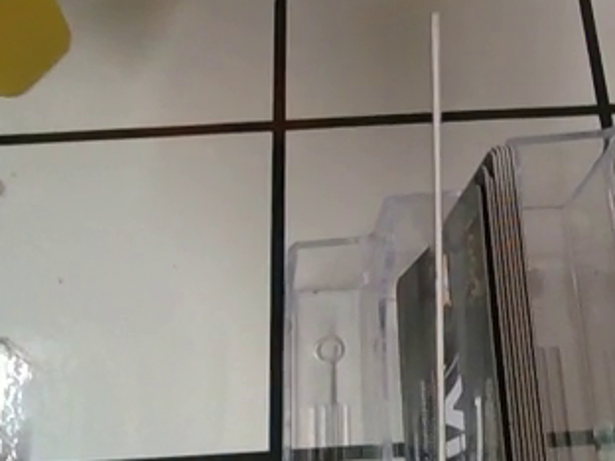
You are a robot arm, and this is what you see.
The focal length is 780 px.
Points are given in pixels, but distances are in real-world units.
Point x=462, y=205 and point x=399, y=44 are 11 centimetres apart.
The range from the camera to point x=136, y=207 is 24 centimetres.
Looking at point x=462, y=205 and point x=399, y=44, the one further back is point x=399, y=44.
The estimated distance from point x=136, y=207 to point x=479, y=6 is 13 centimetres.
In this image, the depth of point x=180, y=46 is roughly 26 centimetres.
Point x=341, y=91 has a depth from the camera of 25 centimetres.
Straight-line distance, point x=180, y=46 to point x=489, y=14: 10 centimetres.
